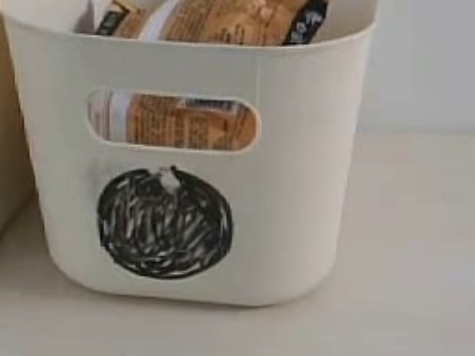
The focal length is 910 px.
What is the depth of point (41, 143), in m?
0.435
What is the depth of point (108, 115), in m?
0.432
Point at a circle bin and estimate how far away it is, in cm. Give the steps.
Location: (264, 204)
Edges: (22, 96), (355, 119)
Size in pixels = √((355 − 22)² + (119 − 96)²) = 334 px
True size ≈ 15.5 cm
Distance from the camera = focal length × true size / size in pixels = 910 × 15.5 / 334 = 42.2 cm
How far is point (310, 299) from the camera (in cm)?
49.1
